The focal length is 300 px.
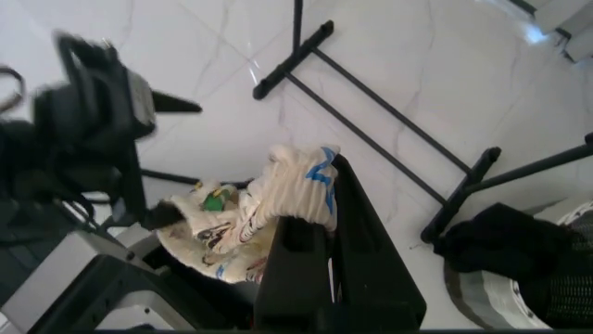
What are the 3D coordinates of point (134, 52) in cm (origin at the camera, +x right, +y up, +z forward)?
(-56.2, 41.0, 105.1)

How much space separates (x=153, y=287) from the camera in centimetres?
42.4

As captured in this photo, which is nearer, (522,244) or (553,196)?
(522,244)

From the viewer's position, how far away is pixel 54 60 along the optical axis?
1019 mm

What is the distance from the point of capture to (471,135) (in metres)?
1.02

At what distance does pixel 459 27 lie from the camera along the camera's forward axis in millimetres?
1139

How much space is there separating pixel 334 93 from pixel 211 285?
728 mm

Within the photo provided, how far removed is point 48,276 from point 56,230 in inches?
2.43

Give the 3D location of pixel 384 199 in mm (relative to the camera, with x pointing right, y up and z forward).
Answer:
(290, -100, 952)

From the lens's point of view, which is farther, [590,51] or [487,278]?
[590,51]

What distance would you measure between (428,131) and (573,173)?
0.51m

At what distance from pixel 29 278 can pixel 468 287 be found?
830 millimetres

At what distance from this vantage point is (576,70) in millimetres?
1105

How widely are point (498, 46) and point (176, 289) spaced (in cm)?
133.4

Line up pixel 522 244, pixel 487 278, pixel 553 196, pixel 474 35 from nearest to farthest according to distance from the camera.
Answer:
pixel 522 244 → pixel 487 278 → pixel 553 196 → pixel 474 35

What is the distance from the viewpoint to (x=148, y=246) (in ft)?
2.09

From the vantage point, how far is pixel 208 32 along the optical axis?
1.09 meters

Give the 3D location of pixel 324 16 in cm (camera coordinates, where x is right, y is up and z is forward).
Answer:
(11.8, 57.8, 113.2)

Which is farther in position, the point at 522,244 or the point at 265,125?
the point at 265,125

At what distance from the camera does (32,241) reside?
41.4 centimetres

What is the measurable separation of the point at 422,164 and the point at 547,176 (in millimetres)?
433

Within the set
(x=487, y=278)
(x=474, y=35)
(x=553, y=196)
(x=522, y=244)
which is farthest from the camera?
(x=474, y=35)

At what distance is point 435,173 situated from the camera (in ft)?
3.21
